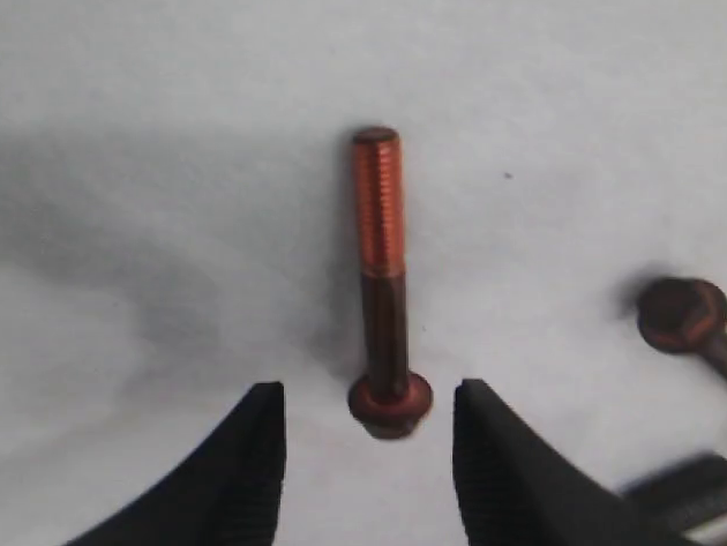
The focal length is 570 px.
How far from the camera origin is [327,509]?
0.183 m

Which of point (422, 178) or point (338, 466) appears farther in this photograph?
point (338, 466)

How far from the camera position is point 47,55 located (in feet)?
0.333

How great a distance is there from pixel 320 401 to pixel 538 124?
0.297ft

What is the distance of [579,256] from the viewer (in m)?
0.148

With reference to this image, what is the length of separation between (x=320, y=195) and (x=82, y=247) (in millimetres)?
53

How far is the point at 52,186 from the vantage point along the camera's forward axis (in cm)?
11.5

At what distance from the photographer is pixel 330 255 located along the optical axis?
13.1cm

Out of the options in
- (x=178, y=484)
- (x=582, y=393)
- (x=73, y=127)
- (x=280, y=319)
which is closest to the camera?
(x=178, y=484)

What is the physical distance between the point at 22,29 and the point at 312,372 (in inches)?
3.86

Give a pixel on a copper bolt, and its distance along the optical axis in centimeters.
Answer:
(382,285), 13.3 centimeters

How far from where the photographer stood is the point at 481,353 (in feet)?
0.531

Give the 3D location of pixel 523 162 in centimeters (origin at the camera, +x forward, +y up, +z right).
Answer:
(12.9, 2.6, 3.7)

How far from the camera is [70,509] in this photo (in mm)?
168

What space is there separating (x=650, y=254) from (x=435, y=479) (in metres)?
0.094

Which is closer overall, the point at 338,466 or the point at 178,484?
the point at 178,484

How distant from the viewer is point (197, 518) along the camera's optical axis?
0.227 ft

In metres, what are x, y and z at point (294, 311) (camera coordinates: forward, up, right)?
(0.138, -0.009, -0.017)
